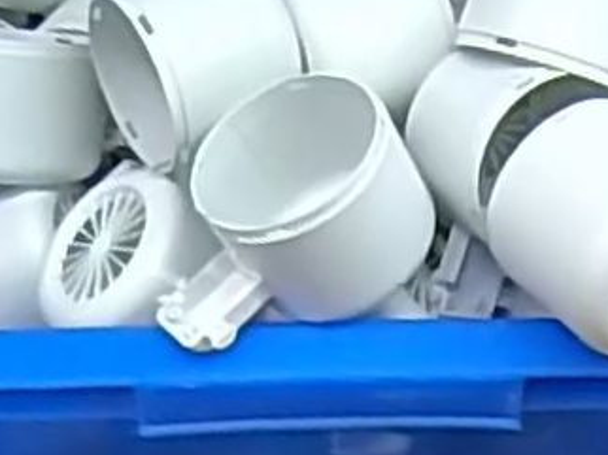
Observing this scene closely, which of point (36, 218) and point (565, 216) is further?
point (36, 218)

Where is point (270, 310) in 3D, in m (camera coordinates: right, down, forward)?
(-0.009, 0.023, 0.377)

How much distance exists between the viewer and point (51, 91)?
434 millimetres

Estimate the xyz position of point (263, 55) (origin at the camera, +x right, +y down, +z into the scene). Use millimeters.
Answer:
(-12, -50, 387)

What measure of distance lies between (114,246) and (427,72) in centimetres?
10.6

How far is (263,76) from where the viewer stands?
387 millimetres

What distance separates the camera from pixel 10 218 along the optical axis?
42.7cm

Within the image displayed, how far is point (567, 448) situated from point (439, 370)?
123mm

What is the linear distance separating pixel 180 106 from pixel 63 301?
0.235 feet

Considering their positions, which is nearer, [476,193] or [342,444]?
[476,193]

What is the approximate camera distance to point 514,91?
36.6cm

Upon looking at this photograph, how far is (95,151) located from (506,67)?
149 millimetres

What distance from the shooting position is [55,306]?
40.0 cm

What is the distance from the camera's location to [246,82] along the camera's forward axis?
38.4 cm

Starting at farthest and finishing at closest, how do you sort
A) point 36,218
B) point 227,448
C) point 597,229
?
point 227,448 → point 36,218 → point 597,229

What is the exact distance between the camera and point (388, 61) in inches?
15.61

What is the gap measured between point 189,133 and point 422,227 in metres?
0.07

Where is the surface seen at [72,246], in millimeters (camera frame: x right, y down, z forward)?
(-72, 6, 411)

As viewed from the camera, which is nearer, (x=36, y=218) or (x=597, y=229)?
(x=597, y=229)

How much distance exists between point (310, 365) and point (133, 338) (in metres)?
0.05

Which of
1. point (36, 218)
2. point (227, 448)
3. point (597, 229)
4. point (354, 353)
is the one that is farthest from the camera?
point (227, 448)

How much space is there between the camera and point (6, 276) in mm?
418

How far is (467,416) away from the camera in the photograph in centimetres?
38.2
